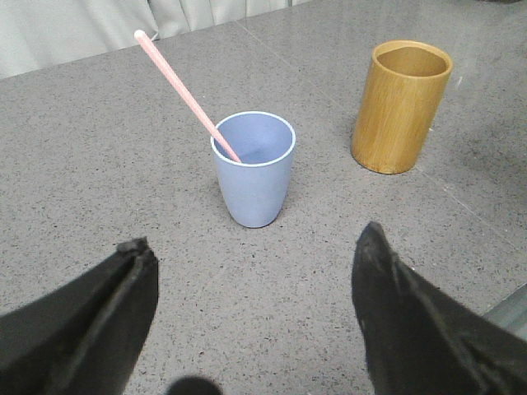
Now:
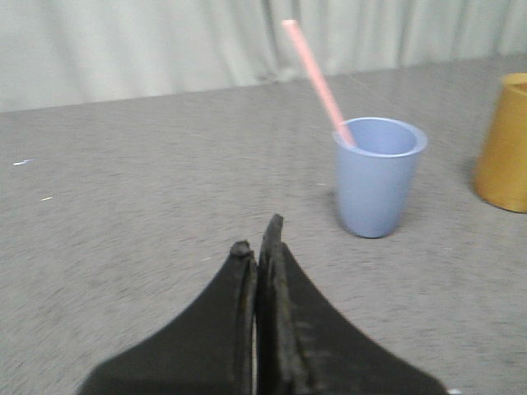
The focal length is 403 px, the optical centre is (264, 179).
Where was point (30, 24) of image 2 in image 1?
out of view
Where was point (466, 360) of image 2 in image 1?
[337, 343]
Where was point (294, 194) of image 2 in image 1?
[183, 188]
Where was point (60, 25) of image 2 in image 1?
out of view
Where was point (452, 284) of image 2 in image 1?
[329, 265]
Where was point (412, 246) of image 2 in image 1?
[295, 230]
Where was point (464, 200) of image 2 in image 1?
[344, 168]
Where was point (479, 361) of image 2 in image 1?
[349, 342]
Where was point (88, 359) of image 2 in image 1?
out of view
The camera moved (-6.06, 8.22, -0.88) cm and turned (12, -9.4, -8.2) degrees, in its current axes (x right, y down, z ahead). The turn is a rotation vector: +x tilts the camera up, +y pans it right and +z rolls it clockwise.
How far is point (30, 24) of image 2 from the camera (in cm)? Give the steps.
Same point in image 1: out of view, so can't triangulate
Estimated depth ≈ 61.1 cm
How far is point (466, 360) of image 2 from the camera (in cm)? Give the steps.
Same point in image 1: (337, 343)
Lens distortion: small
Without the rotation = (337, 343) rotated by (-12, 9.4, 8.2) degrees = (386, 478)
Disparity in y = 478 − 360 = 118 px
Pixels from centre = 478 − 179 = 299 px
Depth = (focal length × move down − pixels from centre × move ahead) / disparity = (403 × 8.22 − 299 × (-0.88)) / 118 = (3312.66 − (-263.12)) / 118 = 3575.78 / 118 = 30.3 cm
